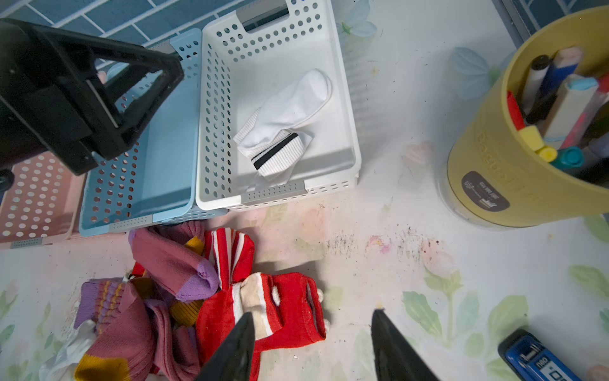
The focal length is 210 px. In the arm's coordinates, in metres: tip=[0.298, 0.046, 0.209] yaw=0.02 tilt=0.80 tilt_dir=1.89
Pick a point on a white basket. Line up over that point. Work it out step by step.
White basket: at (254, 61)
Going straight down, the gripper lands at: (352, 285)
Gap right in the picture ≈ -0.163 m
Gap up in the picture ≈ 0.372 m
Picture right, in the arm's axes = (cos(yaw), sin(yaw)) = (cos(0.02), sin(0.02)) = (1.000, 0.020)
Picture up, in the arm's axes = (-sin(yaw), cos(yaw)) = (-0.020, 1.000)
Move = gap right × picture right + gap up × picture up = -0.163 × (1.000, 0.020) + 0.372 × (-0.020, 1.000) = (-0.170, 0.369) m
New position = tip + move = (0.298, 0.046) + (-0.170, 0.369) = (0.128, 0.415) m
Distance to move = √((-0.170)² + 0.369²) = 0.406 m
Lined up to begin with (within 0.02 m)? 0.406 ≥ 0.02, so no
